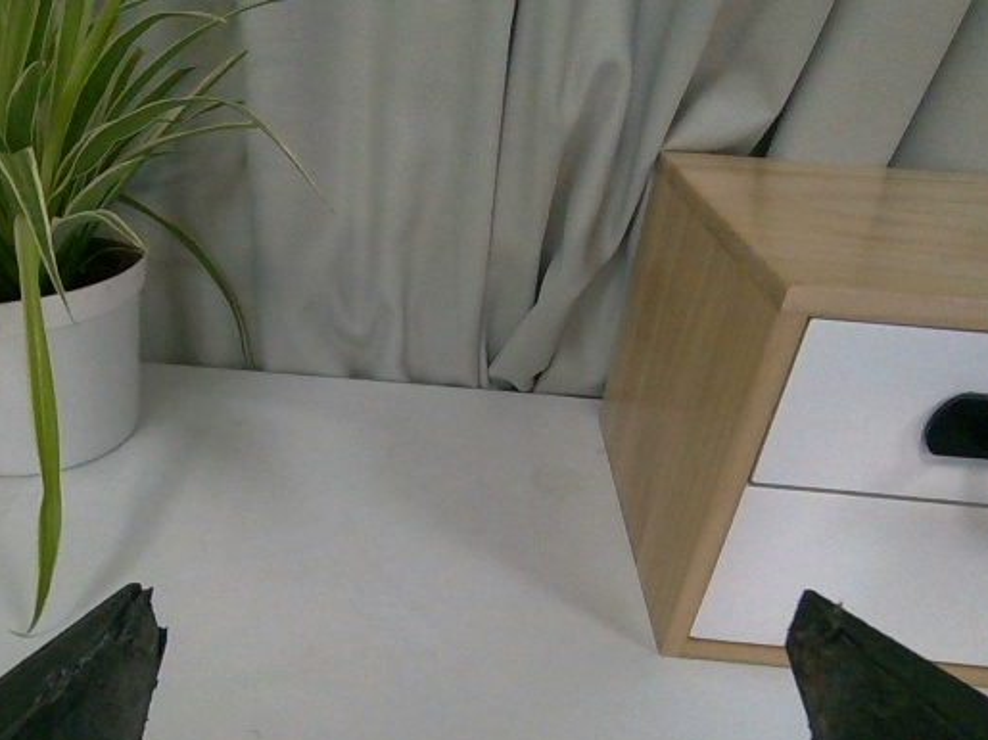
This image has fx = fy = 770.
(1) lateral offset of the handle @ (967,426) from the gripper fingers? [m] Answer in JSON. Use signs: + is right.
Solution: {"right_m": 0.225}
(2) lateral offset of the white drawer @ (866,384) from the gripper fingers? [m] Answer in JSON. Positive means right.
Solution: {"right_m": 0.183}
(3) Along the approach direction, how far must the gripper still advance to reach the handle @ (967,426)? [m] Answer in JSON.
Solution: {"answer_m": 0.199}
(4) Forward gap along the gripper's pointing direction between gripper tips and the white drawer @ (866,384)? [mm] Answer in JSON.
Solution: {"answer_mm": 207}
